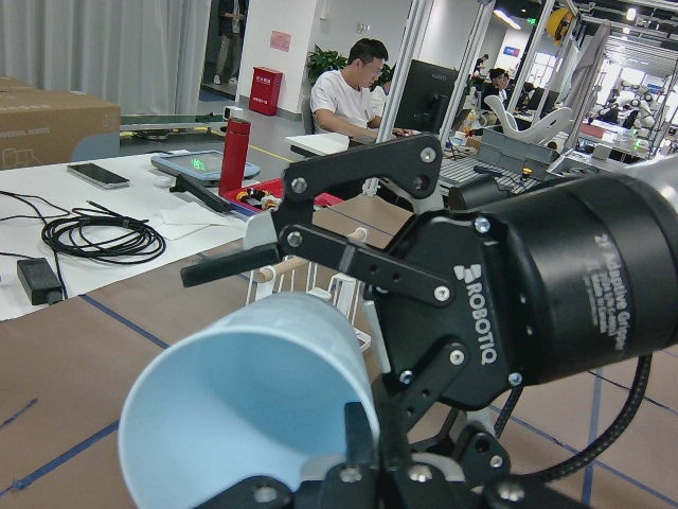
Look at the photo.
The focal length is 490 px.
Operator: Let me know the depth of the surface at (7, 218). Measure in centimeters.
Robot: 101.7
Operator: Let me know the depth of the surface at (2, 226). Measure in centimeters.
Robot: 98.6
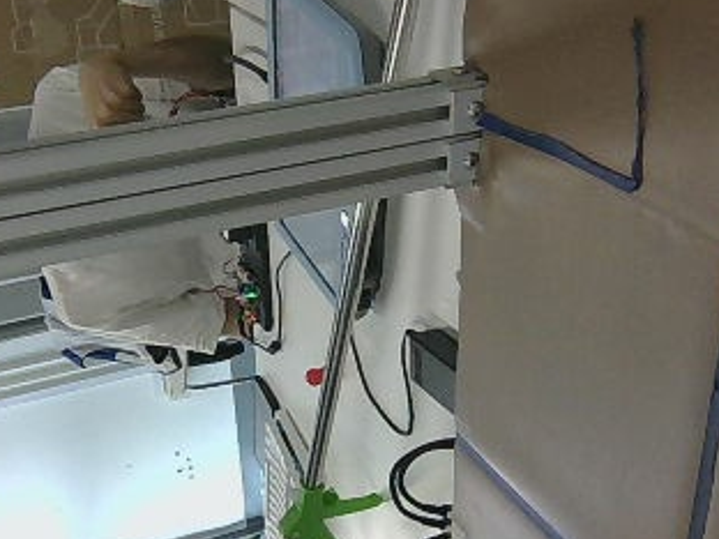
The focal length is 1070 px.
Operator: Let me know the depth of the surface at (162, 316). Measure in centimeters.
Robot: 168.7
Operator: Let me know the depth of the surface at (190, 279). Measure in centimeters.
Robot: 168.0
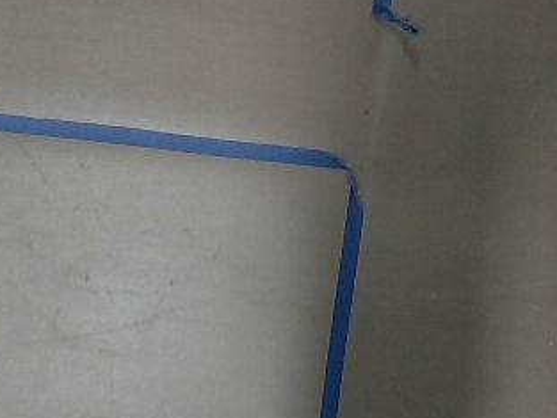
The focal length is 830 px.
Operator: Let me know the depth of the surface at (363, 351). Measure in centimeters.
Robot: 49.2
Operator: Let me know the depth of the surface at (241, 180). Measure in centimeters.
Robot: 47.7
